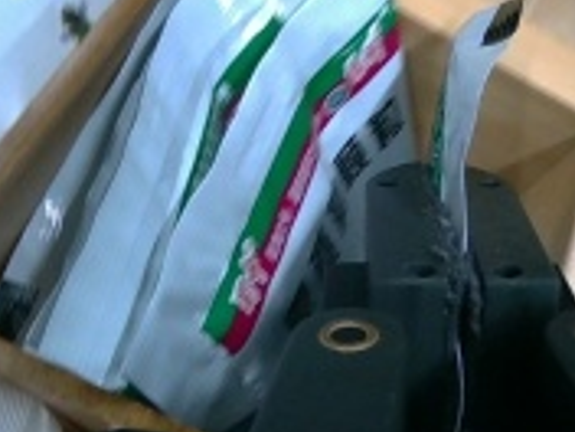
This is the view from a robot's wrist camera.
Say which is nearer to the lens: pixel (423, 338) or pixel (530, 119).
Answer:
pixel (423, 338)
Camera distance of pixel (8, 201)? Round it. Say it as you would aloud.
Answer:
nine centimetres
Seen from the camera, which is farther off, pixel (334, 328) or pixel (390, 27)?
Answer:
pixel (390, 27)
